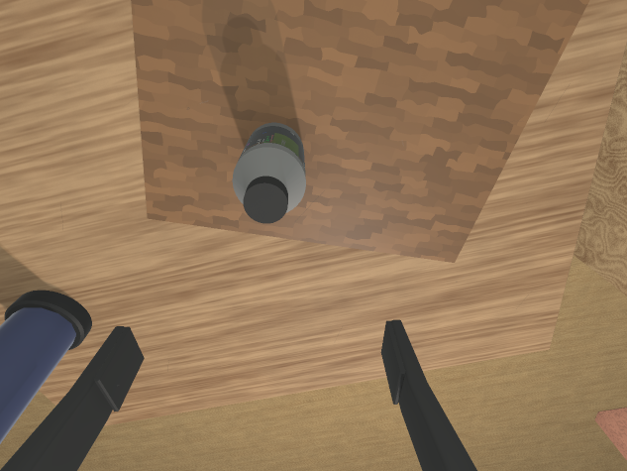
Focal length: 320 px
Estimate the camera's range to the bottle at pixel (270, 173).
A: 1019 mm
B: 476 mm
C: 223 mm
C
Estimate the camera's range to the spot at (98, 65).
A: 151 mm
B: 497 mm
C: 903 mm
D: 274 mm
D
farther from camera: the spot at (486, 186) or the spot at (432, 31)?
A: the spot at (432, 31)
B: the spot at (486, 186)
B
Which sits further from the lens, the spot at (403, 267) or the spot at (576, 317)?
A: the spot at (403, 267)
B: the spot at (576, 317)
B
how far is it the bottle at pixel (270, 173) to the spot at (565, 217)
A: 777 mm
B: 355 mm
B
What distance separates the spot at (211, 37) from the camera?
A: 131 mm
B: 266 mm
B
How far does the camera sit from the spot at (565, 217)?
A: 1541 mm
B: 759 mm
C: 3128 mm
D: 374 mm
D
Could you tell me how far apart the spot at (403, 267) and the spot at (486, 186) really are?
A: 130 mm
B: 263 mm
A
